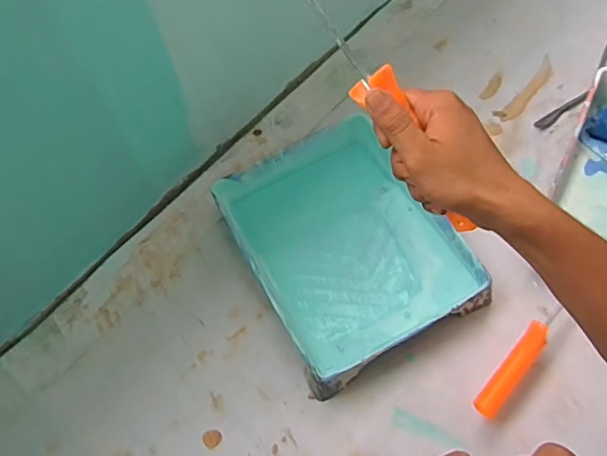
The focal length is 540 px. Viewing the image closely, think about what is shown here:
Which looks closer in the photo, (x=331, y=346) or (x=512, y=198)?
(x=512, y=198)

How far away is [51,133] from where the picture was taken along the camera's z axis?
0.647 m

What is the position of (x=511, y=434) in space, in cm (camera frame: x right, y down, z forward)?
(26.0, 25.7, 66.2)

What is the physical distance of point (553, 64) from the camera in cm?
93.7

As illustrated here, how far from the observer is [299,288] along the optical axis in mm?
757

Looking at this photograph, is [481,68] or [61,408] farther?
[481,68]

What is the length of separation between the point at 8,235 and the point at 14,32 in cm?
27.4

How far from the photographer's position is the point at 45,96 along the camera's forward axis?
609mm

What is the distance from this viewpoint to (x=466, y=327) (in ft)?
2.397

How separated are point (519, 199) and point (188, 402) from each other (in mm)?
539

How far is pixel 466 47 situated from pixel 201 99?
0.486 meters

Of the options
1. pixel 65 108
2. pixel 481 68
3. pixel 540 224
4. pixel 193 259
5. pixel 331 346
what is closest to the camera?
pixel 540 224

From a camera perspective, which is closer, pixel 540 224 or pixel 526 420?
pixel 540 224

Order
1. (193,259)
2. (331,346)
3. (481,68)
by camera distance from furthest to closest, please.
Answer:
(481,68)
(193,259)
(331,346)

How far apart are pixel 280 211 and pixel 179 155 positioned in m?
0.188

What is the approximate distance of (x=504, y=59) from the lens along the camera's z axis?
936 mm

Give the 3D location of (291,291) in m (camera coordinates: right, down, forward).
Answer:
(-0.016, 0.089, 0.756)

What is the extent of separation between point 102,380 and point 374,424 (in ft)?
1.235

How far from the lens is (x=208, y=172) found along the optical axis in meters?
0.897

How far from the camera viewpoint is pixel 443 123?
36.8 cm

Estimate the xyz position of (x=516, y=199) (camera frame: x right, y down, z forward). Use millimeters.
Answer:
(141, -19, 351)

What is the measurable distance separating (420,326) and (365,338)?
74 mm

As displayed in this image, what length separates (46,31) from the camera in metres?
0.559
